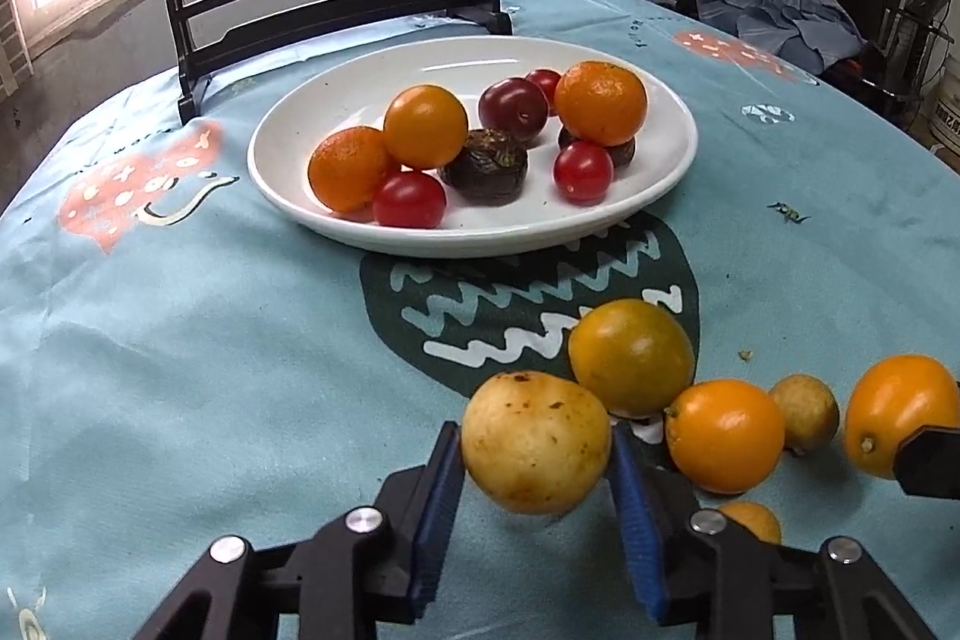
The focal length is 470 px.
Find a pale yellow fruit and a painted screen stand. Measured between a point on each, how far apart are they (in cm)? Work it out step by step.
Pale yellow fruit: at (536, 442), depth ≈ 10.4 cm
Painted screen stand: at (328, 7), depth ≈ 38.7 cm
Gap in the image plane ≈ 42.0 cm
Depth gap = 38.7 − 10.4 = 28.3 cm
Distance = √(gap in the image plane² + depth gap²) = √(42.0² + 28.3²) = 50.6 cm
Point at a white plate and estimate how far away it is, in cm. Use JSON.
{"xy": [291, 174], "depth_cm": 22.6}
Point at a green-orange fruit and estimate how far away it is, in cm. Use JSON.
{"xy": [631, 355], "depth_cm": 13.7}
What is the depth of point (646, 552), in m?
0.079
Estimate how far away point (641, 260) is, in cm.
21.0
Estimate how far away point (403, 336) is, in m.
0.174
